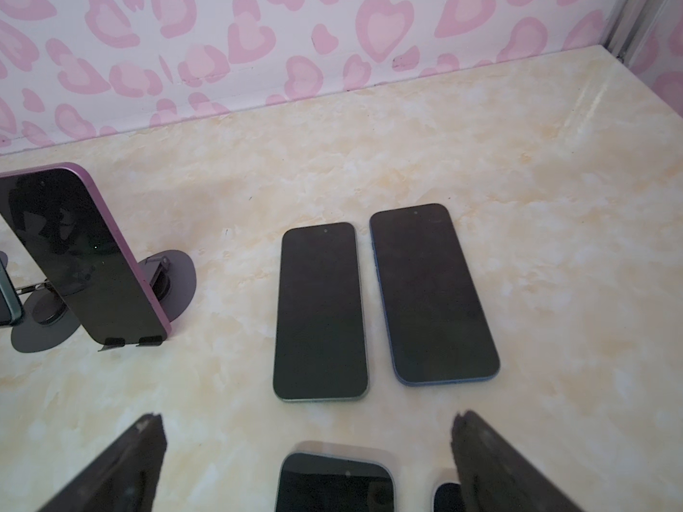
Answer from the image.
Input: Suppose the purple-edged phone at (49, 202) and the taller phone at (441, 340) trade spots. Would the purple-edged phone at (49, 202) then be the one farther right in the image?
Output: yes
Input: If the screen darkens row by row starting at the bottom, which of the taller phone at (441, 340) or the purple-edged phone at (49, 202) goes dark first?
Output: the taller phone
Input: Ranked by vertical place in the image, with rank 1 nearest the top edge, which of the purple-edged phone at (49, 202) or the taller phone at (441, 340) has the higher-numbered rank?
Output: the taller phone
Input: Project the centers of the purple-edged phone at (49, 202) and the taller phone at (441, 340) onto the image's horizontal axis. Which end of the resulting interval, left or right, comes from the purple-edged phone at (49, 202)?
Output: left
